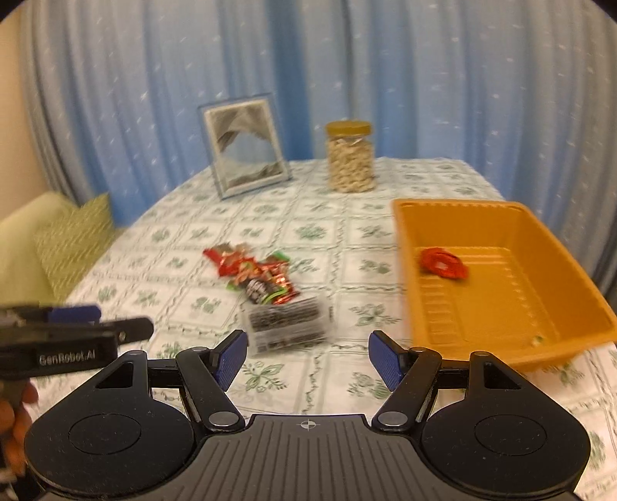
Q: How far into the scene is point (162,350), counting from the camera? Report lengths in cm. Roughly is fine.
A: 28 centimetres.
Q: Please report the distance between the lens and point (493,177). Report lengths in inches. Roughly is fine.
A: Its depth is about 32 inches.
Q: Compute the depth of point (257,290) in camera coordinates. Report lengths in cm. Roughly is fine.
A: Roughly 31 centimetres.
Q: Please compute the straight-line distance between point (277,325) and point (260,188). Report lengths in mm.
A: Around 446 millimetres.
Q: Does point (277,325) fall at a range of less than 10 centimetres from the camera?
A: No.
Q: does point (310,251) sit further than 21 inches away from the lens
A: No.
